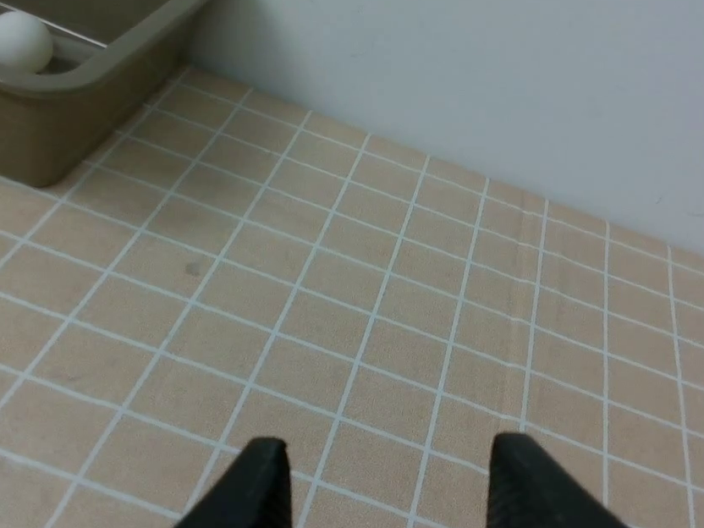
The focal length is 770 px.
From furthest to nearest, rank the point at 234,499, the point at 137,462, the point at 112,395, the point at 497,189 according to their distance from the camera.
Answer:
the point at 497,189 → the point at 112,395 → the point at 137,462 → the point at 234,499

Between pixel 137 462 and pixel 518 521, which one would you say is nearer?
pixel 518 521

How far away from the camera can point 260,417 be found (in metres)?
0.38

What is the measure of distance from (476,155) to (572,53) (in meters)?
0.10

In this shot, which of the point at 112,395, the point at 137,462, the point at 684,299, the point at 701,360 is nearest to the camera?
the point at 137,462

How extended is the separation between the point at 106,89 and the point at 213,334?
0.16 meters

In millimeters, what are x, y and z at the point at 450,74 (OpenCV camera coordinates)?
(71, -135, 555)

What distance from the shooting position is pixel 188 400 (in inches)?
14.78

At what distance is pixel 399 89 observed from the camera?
1.876ft

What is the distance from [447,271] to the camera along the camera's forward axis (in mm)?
498

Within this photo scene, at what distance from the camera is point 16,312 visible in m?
0.39

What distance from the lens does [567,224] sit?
574mm

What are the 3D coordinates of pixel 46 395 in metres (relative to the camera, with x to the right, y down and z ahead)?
(-0.142, 0.061, 0.359)

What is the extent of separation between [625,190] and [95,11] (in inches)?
16.12

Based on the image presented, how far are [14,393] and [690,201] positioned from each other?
0.47 metres

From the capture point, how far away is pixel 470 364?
0.44 metres

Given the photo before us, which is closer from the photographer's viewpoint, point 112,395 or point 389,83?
point 112,395

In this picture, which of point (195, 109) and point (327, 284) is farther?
point (195, 109)

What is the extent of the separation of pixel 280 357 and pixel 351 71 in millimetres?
255

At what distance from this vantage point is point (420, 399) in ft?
1.35

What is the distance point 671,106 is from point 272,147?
277 millimetres

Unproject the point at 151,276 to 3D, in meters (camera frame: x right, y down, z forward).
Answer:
(-0.112, 0.007, 0.430)

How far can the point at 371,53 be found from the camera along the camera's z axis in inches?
22.11
